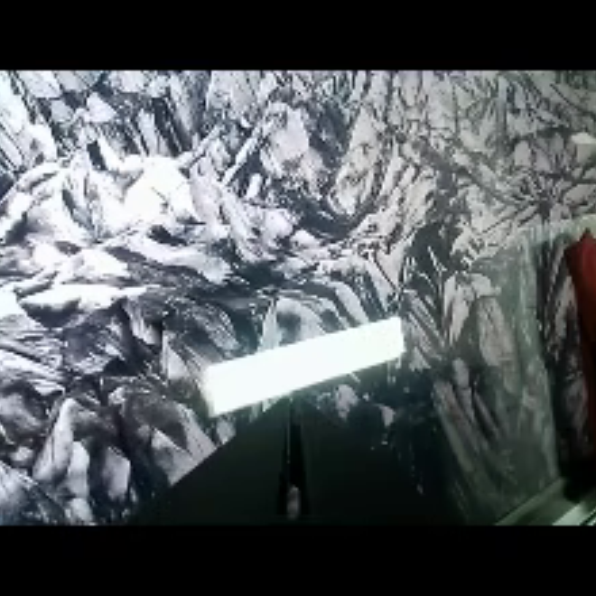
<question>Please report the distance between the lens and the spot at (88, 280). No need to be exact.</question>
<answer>~43 centimeters.</answer>
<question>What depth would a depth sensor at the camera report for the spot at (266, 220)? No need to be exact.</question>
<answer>~54 centimeters.</answer>
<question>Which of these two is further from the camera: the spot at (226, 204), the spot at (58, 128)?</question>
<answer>The spot at (226, 204).</answer>
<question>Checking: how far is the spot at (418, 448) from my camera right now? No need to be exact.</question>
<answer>~64 centimeters.</answer>
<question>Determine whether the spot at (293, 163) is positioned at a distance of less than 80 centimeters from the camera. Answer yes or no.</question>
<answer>Yes.</answer>
